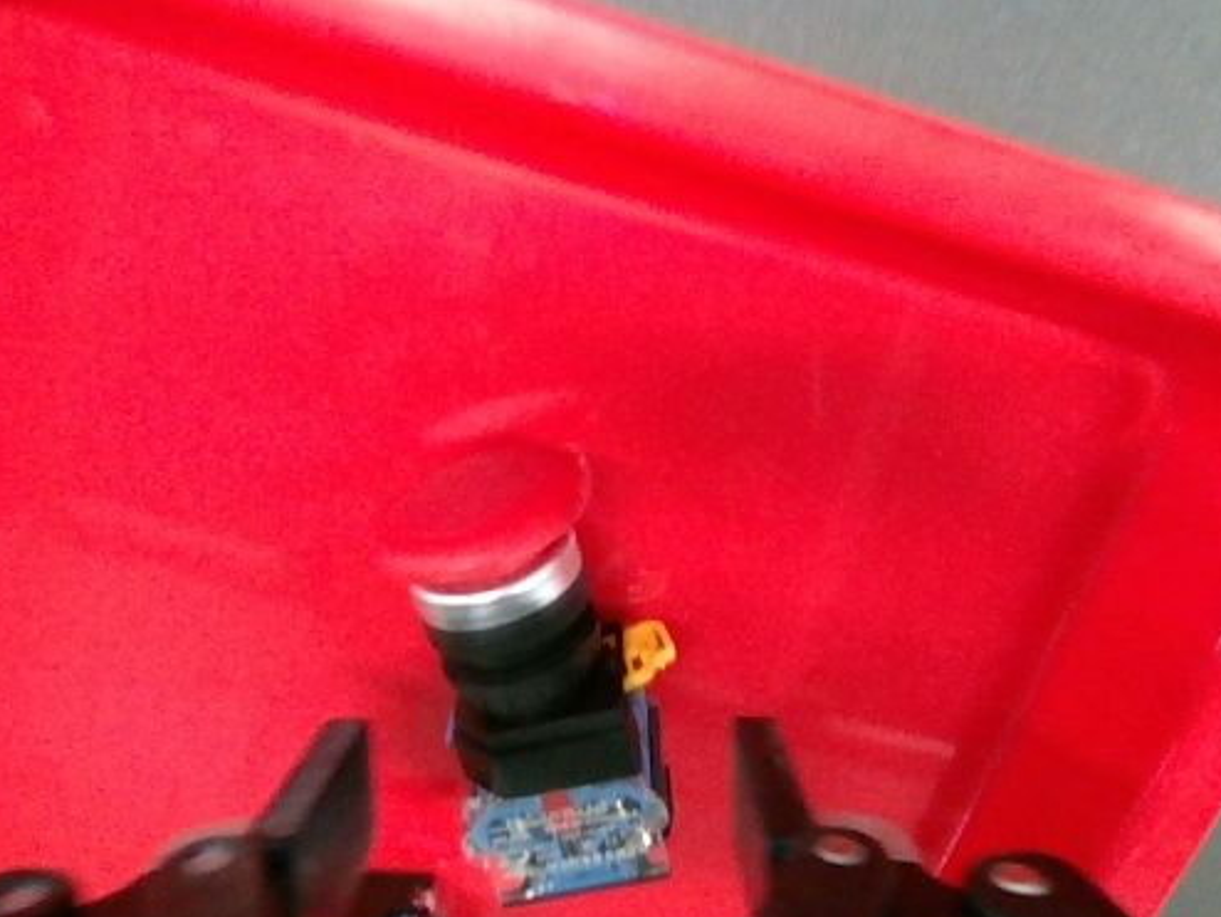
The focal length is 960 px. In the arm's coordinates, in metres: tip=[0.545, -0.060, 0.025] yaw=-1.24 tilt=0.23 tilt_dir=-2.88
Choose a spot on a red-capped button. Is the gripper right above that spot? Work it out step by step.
Red-capped button: at (493, 505)
Going straight down, the gripper lands at: (553, 805)
Gap right in the image: about -0.007 m
Gap up in the image: about 0.052 m
Image right, in the arm's axes = (cos(yaw), sin(yaw)) = (cos(-1.24), sin(-1.24)) = (0.325, -0.946)
Image up, in the arm's axes = (-sin(yaw), cos(yaw)) = (0.946, 0.325)
Move = gap right * image right + gap up * image up = -0.007 * (0.325, -0.946) + 0.052 * (0.946, 0.325) = (0.047, 0.024) m
New position = tip + move = (0.545, -0.060) + (0.047, 0.024) = (0.592, -0.036) m
Length of the move = sqrt(0.047^2 + 0.024^2) = 0.053 m
Lined up (within 0.02 m)? 0.053 >= 0.02, so no
